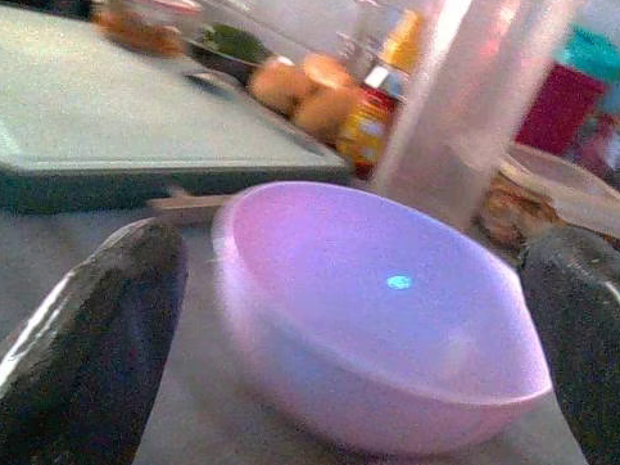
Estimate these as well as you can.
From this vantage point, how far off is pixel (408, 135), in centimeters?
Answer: 35.4 cm
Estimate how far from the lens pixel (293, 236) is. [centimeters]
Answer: 22.8 cm
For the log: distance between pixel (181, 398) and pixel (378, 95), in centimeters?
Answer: 33.1 cm
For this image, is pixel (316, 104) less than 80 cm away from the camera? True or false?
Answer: True
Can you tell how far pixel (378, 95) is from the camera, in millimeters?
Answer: 448 mm
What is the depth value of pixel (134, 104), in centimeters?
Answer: 40.5 cm
